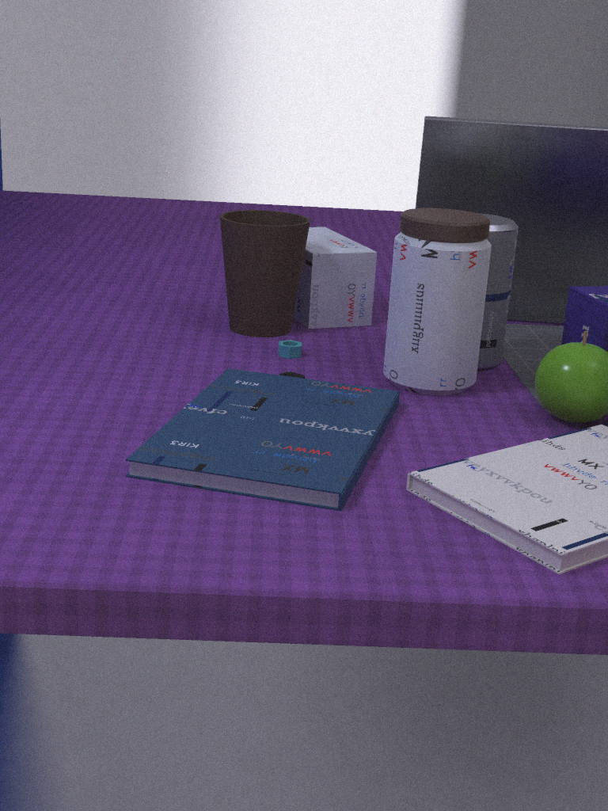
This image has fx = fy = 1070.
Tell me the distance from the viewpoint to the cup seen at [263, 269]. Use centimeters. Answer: 91.9 cm
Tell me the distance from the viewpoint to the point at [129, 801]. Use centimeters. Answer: 143.8 cm
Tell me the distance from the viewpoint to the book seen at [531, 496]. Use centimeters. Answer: 62.1 cm
